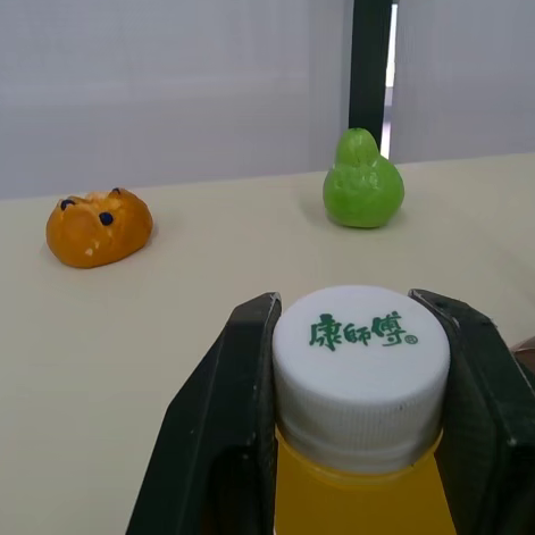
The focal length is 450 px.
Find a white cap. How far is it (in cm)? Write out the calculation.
Position in the image: (364, 353)
Opposite edges: (361, 286), (361, 473)
Apparent size = 473 - 286 = 187 px
Actual size ~ 3.3 cm
Distance = focal length * actual size / apparent size = 450 * 3.3 / 187 = 7.9 cm
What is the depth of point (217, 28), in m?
0.573
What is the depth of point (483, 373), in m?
0.066
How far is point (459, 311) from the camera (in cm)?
8.2
